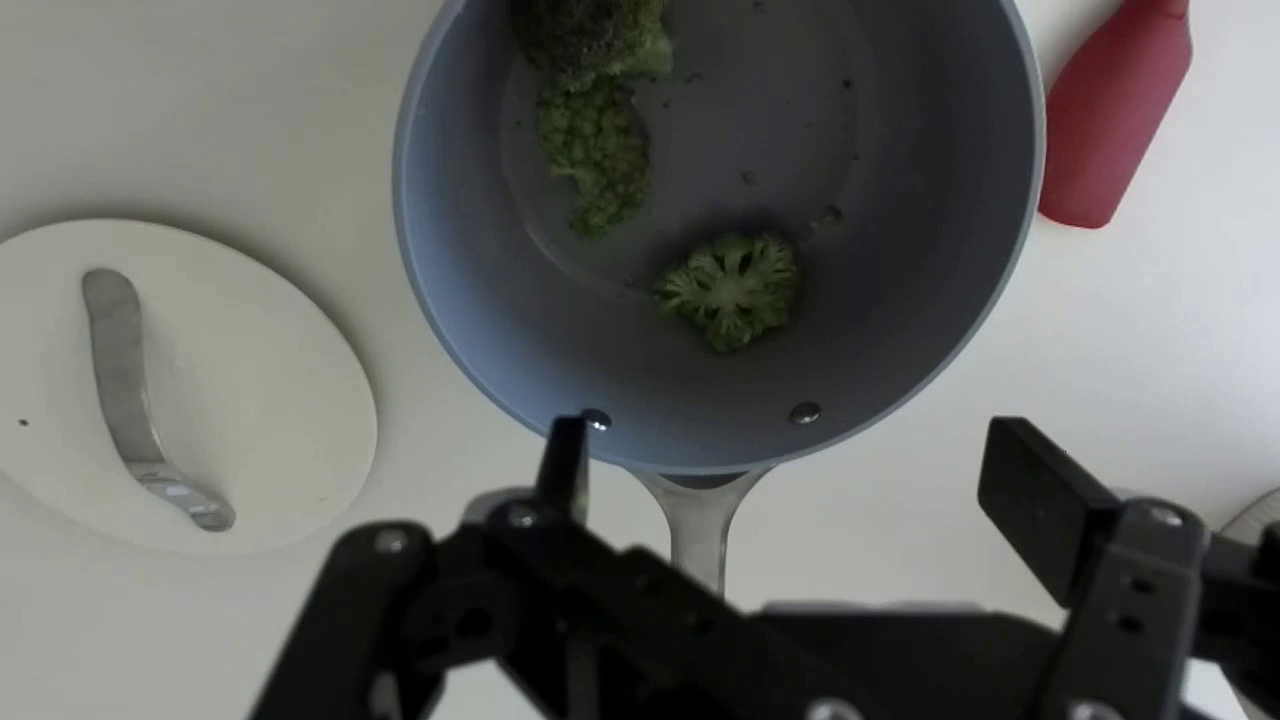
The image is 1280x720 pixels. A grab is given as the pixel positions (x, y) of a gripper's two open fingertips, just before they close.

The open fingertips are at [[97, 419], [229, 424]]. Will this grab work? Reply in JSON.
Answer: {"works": true}

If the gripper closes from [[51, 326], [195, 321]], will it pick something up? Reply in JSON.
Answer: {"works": false, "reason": "off_balance"}

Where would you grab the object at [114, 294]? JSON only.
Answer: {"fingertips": [[93, 416], [227, 408]]}

